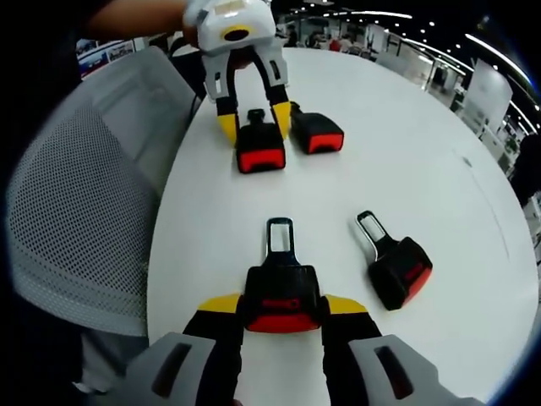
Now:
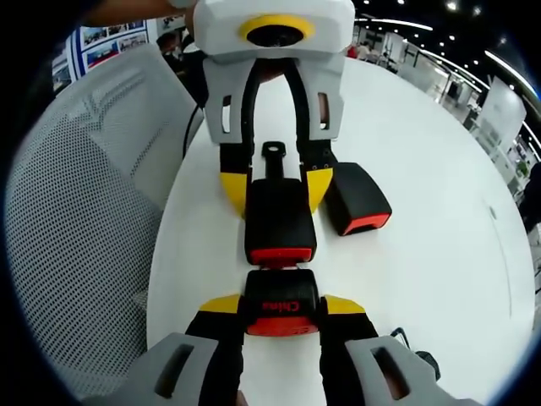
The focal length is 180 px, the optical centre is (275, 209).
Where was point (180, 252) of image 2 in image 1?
[187, 178]
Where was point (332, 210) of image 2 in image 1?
[300, 141]
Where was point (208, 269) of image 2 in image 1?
[209, 184]
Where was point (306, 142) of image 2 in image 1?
[272, 92]
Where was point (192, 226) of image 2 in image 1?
[196, 162]
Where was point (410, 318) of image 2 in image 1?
[385, 215]
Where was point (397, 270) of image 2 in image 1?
[361, 177]
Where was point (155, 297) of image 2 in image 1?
[164, 213]
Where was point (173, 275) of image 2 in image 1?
[181, 194]
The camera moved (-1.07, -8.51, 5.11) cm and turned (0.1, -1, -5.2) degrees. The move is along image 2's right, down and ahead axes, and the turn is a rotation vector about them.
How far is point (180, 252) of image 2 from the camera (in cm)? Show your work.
In image 1: (187, 178)
Lens distortion: too large to triangulate
Depth by eye ≈ 14.6 cm
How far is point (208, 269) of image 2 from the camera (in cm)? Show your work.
In image 1: (209, 184)
Lens distortion: too large to triangulate
Depth by eye ≈ 13.9 cm
